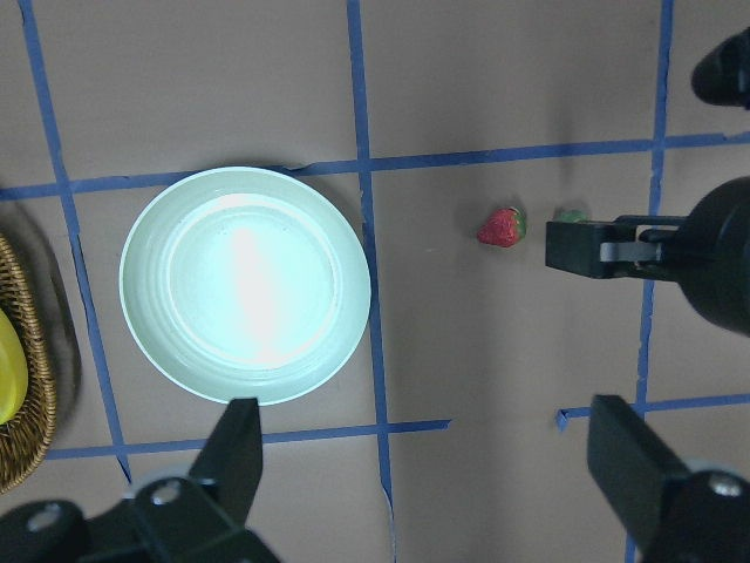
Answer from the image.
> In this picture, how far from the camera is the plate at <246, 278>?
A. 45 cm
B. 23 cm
A.
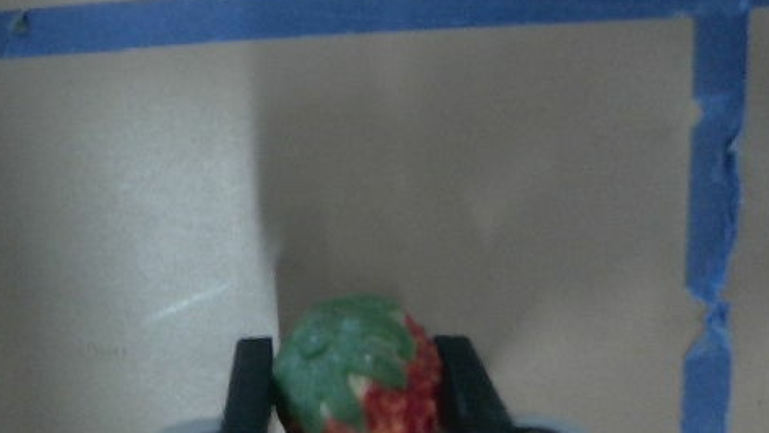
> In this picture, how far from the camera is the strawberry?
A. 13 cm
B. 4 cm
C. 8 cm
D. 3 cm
A.
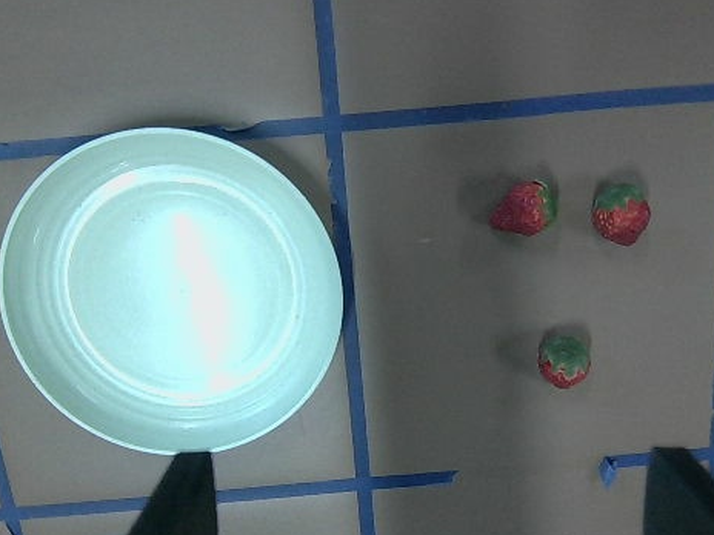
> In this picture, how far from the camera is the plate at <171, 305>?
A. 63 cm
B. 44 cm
B.
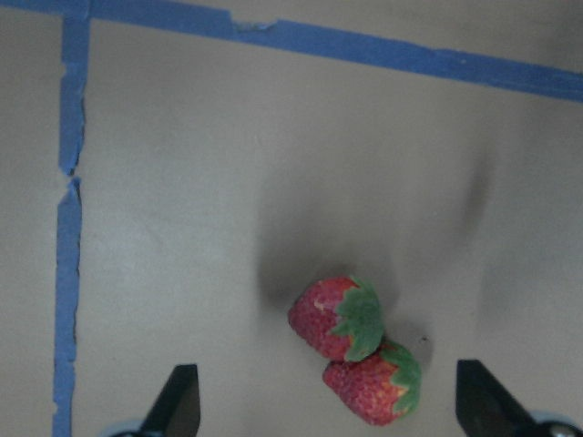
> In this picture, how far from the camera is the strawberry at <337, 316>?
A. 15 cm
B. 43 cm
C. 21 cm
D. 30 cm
A.
